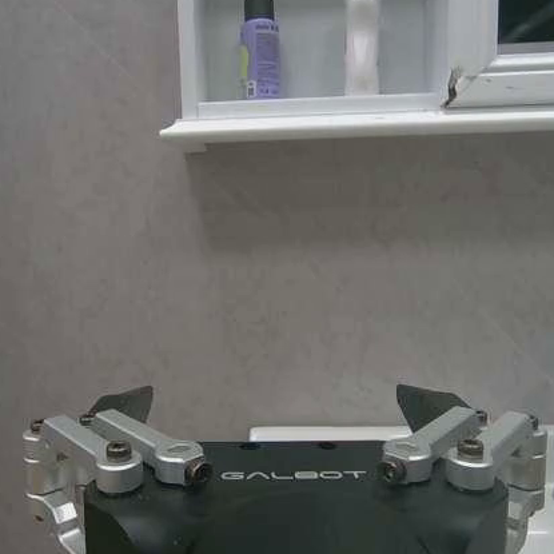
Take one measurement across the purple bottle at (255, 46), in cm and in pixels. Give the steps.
Physical size ≈ 4.2 cm
Endpoints: (240, 46), (279, 46)
Size in the image = 279 - 240 = 39 px
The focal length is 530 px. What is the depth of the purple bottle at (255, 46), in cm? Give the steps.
Distance = focal length * physical size / size in the image = 530 * 4.2 / 39 = 57.1 cm
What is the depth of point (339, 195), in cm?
64.2
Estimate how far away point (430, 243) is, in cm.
64.2
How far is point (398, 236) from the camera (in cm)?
64.4
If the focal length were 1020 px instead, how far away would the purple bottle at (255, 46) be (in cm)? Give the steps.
Distance = focal length * physical size / size in the image = 1020 * 4.2 / 39 = 109.8 cm
